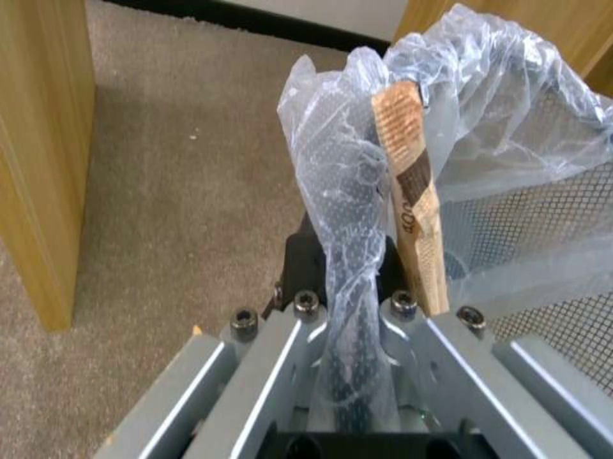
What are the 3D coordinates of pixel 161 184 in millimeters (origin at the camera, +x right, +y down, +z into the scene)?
(-248, -62, 530)

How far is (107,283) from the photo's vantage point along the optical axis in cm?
42.1

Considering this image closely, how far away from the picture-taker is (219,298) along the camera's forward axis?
464 mm

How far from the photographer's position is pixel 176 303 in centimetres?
43.8

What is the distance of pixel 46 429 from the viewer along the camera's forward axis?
32.6cm

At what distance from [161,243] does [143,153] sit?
0.508ft

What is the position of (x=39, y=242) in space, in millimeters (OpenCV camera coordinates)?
(-256, 7, 295)

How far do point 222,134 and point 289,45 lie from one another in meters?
0.418

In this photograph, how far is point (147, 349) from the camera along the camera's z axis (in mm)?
397

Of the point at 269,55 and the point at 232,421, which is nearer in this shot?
the point at 232,421

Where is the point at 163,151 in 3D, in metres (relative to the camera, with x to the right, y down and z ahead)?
(-0.263, -0.113, 0.569)

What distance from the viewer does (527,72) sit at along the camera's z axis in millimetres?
140

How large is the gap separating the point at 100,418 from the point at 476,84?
1.392ft

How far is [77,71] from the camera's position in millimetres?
460

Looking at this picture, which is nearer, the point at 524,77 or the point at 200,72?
the point at 524,77

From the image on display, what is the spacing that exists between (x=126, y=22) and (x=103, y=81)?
0.192 meters

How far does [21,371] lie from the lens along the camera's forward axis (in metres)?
0.344

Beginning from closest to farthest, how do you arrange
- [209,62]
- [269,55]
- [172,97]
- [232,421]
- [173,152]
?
[232,421] < [173,152] < [172,97] < [209,62] < [269,55]

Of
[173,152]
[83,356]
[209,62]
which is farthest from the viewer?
[209,62]

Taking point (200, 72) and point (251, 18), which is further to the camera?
point (251, 18)

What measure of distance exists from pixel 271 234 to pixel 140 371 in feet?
0.845

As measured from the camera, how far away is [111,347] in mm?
384

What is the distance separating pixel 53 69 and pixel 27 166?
126 mm
